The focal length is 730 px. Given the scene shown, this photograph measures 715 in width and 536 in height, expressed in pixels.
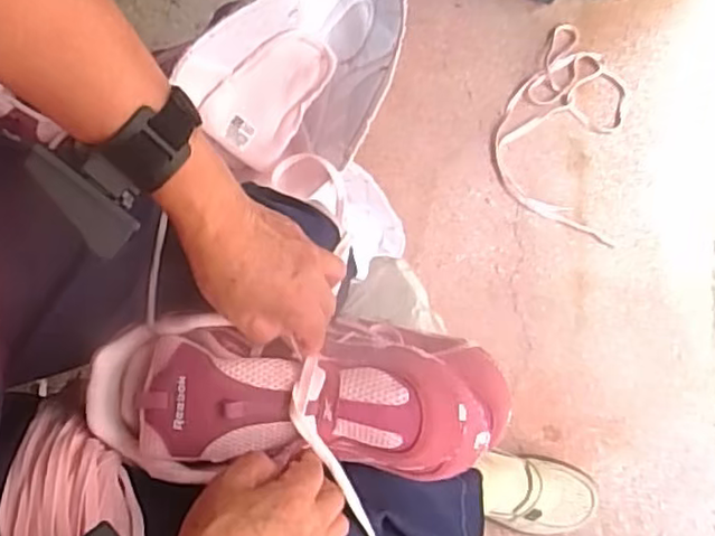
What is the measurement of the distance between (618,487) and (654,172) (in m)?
0.432

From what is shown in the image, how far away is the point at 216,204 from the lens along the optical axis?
1.254ft

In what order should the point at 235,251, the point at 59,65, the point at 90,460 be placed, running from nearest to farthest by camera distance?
the point at 59,65
the point at 235,251
the point at 90,460

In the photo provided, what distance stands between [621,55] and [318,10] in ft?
2.119

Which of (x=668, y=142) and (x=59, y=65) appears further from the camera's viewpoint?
(x=668, y=142)

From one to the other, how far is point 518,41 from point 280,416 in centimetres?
77.7

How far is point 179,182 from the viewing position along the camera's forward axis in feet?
1.186

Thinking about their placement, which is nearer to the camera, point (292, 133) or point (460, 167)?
point (292, 133)

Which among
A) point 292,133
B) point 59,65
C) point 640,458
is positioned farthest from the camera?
point 640,458

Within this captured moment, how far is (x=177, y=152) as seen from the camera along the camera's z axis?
1.162 feet

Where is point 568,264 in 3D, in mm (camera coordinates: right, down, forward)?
(276, -5, 1020)

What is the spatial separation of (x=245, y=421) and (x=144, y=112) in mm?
212

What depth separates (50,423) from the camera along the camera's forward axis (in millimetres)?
479

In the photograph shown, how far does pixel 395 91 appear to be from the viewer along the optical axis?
1010 millimetres

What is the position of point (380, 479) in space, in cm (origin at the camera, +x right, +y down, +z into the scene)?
(1.6, 16.5, 58.1)

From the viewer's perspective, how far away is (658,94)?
1106 mm

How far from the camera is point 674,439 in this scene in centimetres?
101.2

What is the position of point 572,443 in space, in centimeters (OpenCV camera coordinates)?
(26.7, 22.3, 97.9)

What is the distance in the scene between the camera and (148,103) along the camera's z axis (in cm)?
34.7

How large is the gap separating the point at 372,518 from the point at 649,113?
0.806 metres

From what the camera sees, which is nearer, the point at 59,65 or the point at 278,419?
the point at 59,65

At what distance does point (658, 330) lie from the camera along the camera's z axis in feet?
3.402

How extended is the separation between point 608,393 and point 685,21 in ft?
1.859
